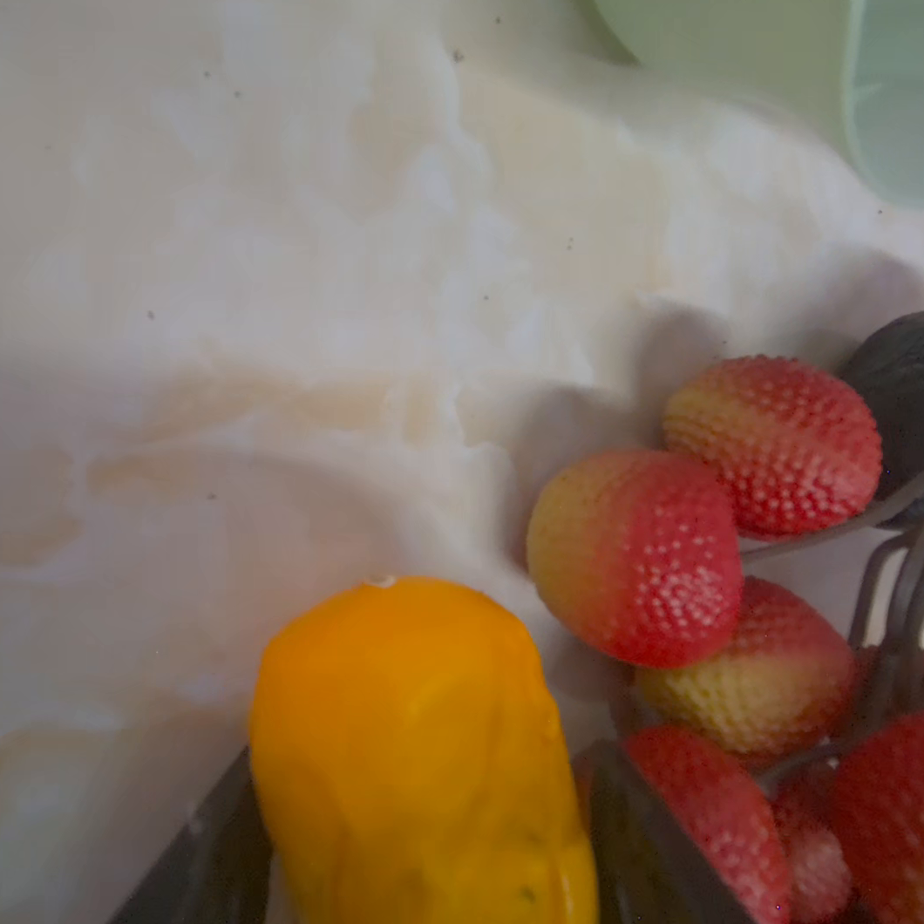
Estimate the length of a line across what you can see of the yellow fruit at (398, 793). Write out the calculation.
Physical size ~ 4.0 cm
Endpoints: (267, 825), (568, 753)
Apparent size = sqrt((568 - 267)**2 + (825 - 753)**2) = 309 px
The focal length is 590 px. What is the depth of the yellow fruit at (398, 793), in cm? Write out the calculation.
Depth = focal length * physical size / apparent size = 590 * 4.0 / 309 = 7.6 cm
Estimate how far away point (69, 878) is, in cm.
8.6
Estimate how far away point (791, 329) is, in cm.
16.2
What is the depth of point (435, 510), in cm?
11.3
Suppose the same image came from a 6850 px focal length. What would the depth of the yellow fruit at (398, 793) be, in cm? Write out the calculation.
Depth = focal length * physical size / apparent size = 6850 * 4.0 / 309 = 88.7 cm
